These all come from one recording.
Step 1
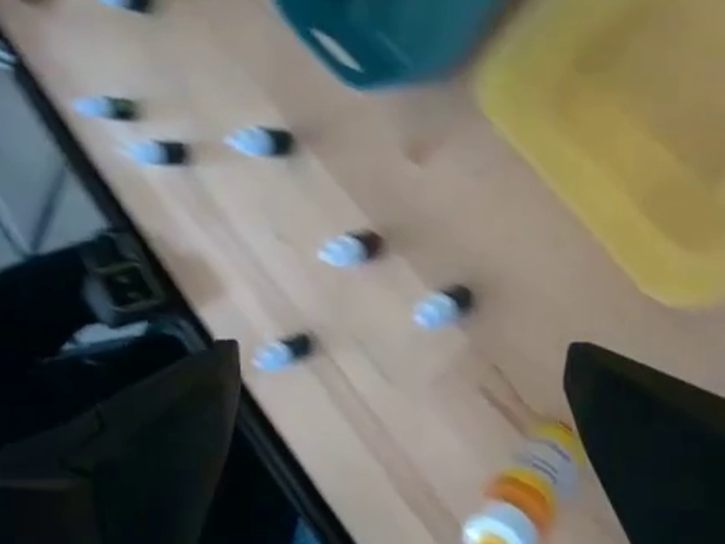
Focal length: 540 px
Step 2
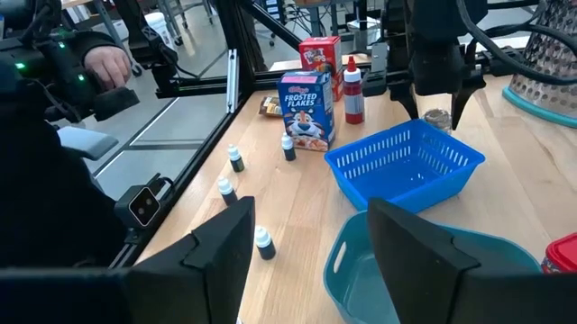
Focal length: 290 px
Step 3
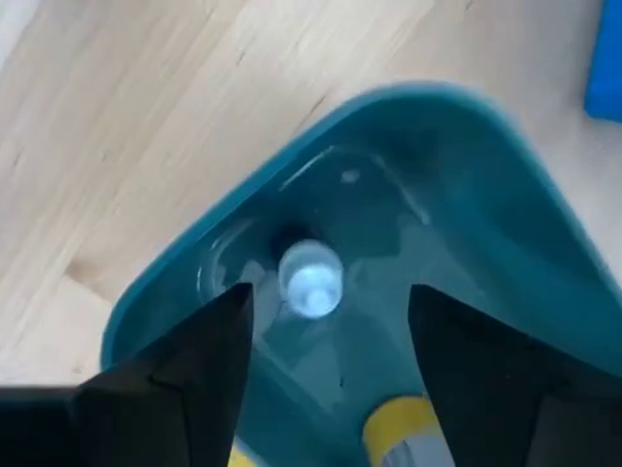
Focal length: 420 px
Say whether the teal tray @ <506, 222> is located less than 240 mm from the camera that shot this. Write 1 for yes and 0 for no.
1
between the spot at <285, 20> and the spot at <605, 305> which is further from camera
the spot at <285, 20>
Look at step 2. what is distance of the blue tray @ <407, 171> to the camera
approximately 411 mm
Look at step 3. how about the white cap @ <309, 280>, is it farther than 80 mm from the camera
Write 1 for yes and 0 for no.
1
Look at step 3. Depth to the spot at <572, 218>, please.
approximately 93 mm
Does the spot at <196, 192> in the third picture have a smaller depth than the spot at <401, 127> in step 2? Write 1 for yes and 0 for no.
1
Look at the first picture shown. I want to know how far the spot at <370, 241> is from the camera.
approximately 348 mm
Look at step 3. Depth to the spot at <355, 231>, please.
approximately 146 mm
